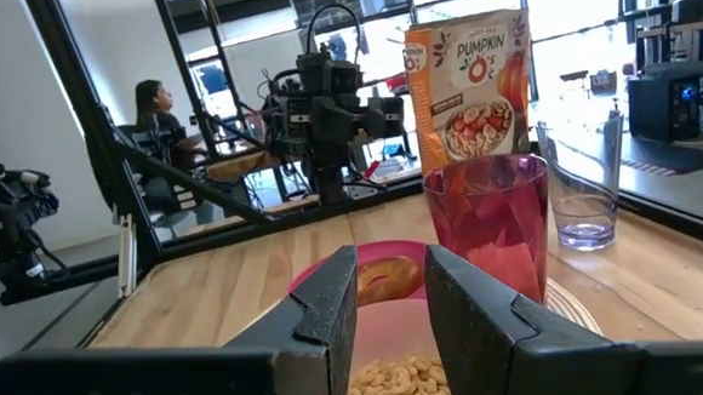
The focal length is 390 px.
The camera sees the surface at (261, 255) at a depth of 0.67 m.
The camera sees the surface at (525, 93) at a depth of 0.66 m.
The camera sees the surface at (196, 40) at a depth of 3.55 m.
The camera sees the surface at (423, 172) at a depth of 0.67 m.
